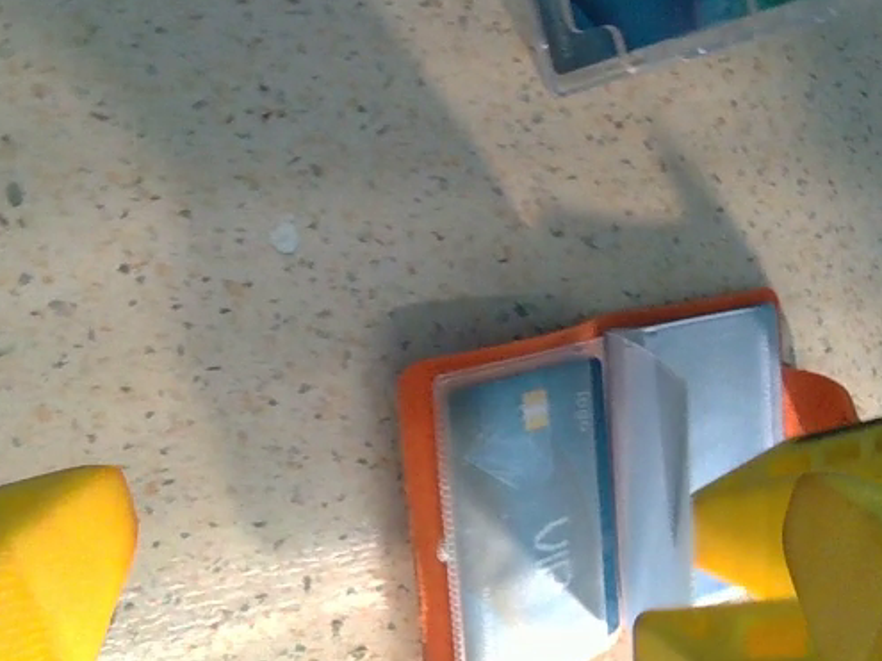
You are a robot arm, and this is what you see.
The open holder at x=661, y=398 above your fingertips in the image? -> Yes.
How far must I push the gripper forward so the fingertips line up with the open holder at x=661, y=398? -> Roughly 10.5 cm.
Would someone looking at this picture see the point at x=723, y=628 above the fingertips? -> No.
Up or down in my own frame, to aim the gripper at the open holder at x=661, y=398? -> You'd move down.
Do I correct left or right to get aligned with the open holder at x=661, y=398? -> Going by the photo, right.
